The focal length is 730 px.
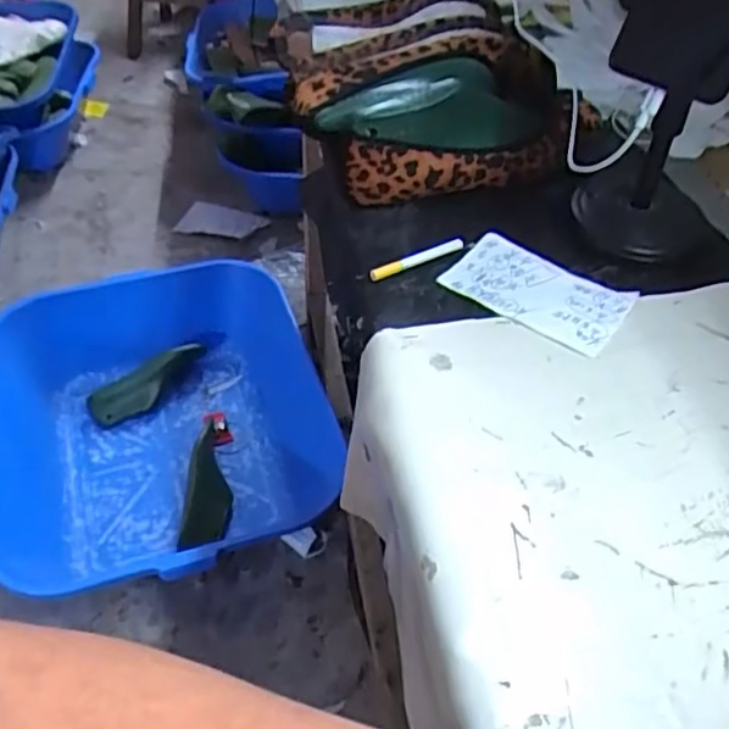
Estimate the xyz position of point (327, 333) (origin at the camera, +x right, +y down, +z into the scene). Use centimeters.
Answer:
(-6.4, -5.4, 124.9)

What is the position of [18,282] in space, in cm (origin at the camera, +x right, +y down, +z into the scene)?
(-75.3, -17.9, 157.0)

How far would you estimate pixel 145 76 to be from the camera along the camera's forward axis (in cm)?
226.3

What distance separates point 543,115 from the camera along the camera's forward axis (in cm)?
67.6

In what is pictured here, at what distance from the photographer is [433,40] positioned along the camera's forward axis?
668 mm

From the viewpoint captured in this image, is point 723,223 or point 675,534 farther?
point 723,223

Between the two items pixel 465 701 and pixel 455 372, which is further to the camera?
pixel 455 372

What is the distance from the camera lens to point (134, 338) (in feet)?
4.499

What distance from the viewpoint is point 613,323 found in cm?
51.7

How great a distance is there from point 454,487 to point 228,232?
1389 millimetres

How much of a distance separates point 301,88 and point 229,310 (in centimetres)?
73.9

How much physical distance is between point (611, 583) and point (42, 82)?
1.907 meters

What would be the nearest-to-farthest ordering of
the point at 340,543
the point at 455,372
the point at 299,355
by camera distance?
the point at 455,372, the point at 340,543, the point at 299,355

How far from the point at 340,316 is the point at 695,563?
372 millimetres

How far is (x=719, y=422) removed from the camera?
0.456 m

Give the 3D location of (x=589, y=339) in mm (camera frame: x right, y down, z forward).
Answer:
(156, -17, 504)

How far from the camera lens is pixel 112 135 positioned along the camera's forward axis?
6.517 feet

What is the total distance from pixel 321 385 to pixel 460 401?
82.0 centimetres

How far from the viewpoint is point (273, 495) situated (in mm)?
1225

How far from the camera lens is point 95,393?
132.2 centimetres

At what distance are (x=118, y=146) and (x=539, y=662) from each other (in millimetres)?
1868

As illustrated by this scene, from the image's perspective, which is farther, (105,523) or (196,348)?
(196,348)

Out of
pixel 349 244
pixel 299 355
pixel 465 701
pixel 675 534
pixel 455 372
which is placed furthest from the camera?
pixel 299 355
